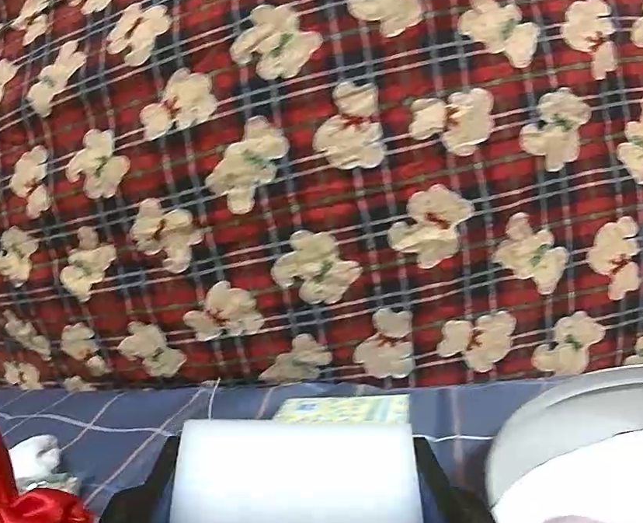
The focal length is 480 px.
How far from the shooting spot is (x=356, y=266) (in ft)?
1.393

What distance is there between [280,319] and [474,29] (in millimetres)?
322

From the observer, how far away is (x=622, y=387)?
11.09 inches

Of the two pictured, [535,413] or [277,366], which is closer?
[535,413]

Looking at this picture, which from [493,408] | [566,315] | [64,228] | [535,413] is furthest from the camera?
[64,228]

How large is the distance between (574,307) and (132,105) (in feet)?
1.514

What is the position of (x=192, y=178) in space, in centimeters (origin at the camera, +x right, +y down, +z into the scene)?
(-11.5, -7.7, 41.9)

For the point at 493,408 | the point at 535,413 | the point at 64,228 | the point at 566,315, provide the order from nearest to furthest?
the point at 535,413 → the point at 493,408 → the point at 566,315 → the point at 64,228

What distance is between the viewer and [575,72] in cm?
36.2

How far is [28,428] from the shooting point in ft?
1.346

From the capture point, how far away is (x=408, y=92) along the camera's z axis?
0.385m

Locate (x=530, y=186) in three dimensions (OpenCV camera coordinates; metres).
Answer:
(0.184, -0.071, 0.393)

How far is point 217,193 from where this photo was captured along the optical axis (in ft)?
1.382

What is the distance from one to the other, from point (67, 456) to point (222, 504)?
14.49 inches

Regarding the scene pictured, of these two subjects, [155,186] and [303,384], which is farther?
[303,384]

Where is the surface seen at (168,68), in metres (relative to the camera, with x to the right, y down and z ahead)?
(-0.137, -0.182, 0.401)

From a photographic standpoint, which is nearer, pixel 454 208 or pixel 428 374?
pixel 454 208

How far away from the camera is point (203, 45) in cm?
39.1

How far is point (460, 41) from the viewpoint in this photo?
0.371 meters

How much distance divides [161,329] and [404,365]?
249 millimetres

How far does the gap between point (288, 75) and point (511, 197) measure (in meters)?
0.217

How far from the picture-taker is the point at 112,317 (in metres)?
0.470

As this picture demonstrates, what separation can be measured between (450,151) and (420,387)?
0.746 ft
